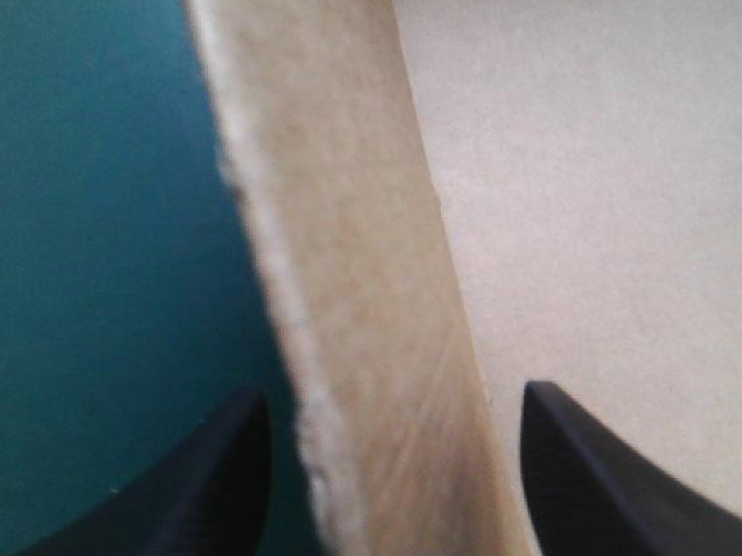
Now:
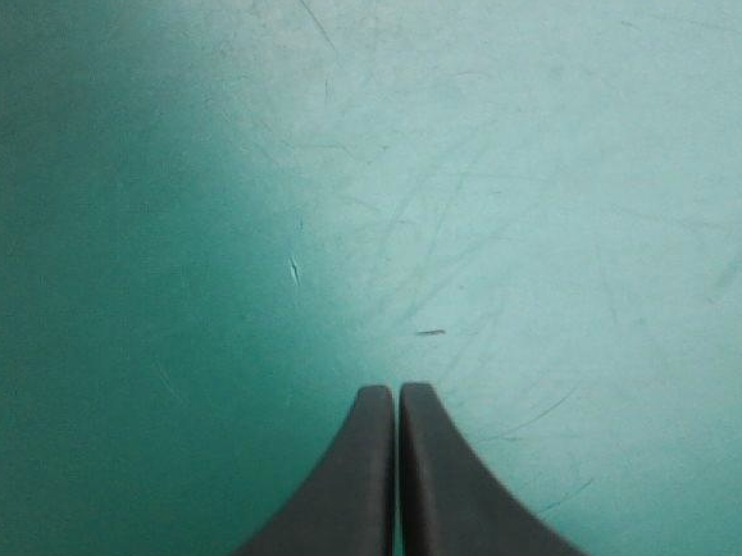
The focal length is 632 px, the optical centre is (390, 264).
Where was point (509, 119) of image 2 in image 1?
out of view
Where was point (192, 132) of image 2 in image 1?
out of view
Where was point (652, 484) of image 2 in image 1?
out of view
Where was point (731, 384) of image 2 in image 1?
out of view
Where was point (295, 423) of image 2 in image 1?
out of view
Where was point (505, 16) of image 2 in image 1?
out of view
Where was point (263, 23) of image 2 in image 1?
out of view
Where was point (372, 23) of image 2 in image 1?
out of view
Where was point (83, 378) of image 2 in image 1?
out of view
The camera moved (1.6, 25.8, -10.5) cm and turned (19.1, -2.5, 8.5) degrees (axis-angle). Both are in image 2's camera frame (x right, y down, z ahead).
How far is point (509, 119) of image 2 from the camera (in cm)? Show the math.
Match in image 1: out of view, so can't triangulate
Estimated depth ≈ 22.0 cm
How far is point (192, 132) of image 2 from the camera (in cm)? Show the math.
Match in image 1: out of view, so can't triangulate
Estimated depth ≈ 22.4 cm
